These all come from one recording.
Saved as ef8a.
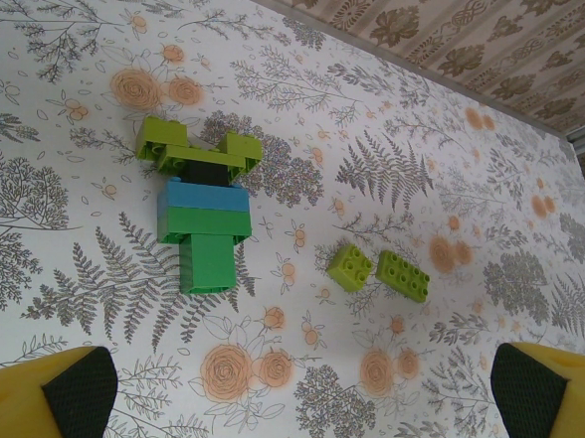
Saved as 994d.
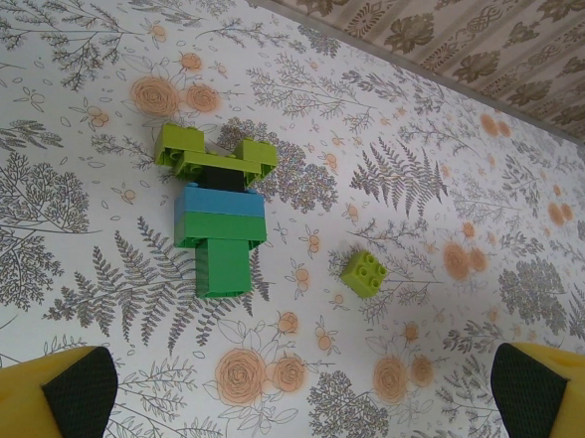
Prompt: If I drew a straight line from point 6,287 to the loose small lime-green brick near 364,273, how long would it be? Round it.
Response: A string stretched from point 6,287 to the loose small lime-green brick near 364,273 would measure 27 centimetres.

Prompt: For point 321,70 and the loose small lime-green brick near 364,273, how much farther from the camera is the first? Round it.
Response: Point 321,70 is more remote from the camera than the loose small lime-green brick near 364,273 by 9 centimetres.

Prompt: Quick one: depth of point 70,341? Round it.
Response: Judging by eye, point 70,341 is 24 centimetres from the camera.

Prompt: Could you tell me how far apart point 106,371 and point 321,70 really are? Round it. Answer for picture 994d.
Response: The direct distance between point 106,371 and point 321,70 works out to 42 centimetres.

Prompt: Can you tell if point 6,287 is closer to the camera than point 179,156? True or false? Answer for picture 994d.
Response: True.

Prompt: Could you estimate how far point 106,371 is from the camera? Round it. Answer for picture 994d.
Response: Point 106,371 is at a depth of 9 centimetres.

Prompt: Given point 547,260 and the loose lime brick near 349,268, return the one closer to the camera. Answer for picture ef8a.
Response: Between point 547,260 and the loose lime brick near 349,268, the lens is nearest to the loose lime brick near 349,268.

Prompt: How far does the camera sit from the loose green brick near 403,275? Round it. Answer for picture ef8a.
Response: The camera sees the loose green brick near 403,275 at a depth of 39 centimetres.

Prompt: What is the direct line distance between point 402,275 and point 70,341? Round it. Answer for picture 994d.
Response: A string stretched from point 402,275 to point 70,341 would measure 30 centimetres.

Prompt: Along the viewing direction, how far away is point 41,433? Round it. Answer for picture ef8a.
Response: Judging by eye, point 41,433 is 7 centimetres from the camera.

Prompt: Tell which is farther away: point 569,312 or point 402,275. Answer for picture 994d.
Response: In terms of distance to the camera, between point 569,312 and point 402,275 the larger belongs to point 569,312.

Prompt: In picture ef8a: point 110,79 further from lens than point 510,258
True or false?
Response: False.

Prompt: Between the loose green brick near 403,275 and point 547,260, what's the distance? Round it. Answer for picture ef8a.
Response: Straight-line distance, the loose green brick near 403,275 to point 547,260: 33 centimetres.

